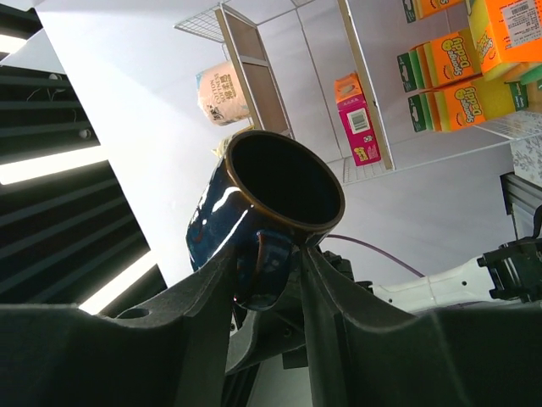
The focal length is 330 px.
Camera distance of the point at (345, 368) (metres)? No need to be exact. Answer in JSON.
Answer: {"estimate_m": 0.06}
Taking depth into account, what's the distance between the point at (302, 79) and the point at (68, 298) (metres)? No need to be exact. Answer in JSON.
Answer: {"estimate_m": 2.09}
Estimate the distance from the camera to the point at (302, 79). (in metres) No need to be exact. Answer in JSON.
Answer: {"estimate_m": 0.72}
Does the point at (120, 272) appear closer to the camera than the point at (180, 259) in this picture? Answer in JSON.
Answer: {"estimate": false}
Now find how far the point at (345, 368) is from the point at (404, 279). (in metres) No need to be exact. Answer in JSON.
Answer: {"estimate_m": 0.86}
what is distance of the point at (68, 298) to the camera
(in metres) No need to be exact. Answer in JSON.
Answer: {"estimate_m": 2.07}
